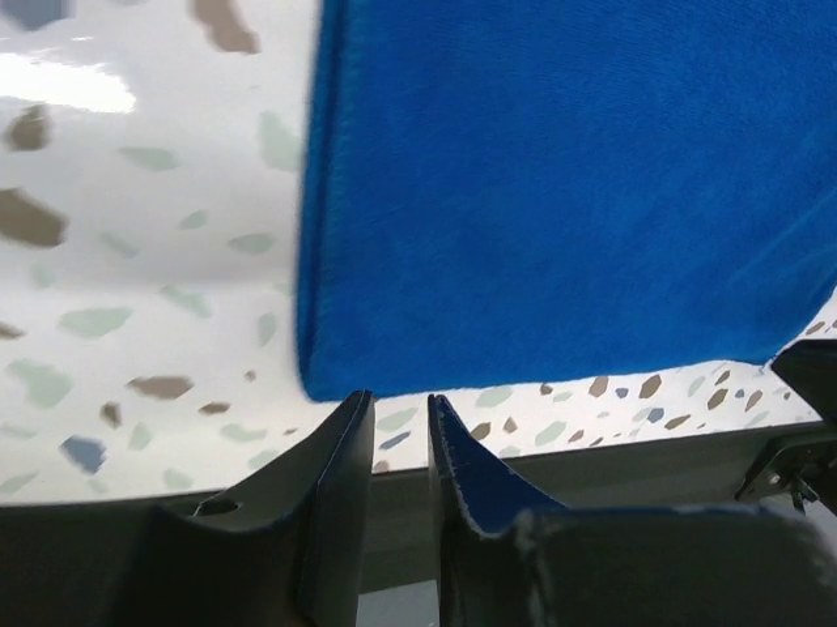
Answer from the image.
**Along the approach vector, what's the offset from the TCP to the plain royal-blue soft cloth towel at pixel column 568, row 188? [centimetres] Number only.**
8.2

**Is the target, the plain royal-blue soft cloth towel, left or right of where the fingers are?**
right

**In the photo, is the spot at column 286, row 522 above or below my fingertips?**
below

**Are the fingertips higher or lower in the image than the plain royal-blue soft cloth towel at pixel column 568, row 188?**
lower

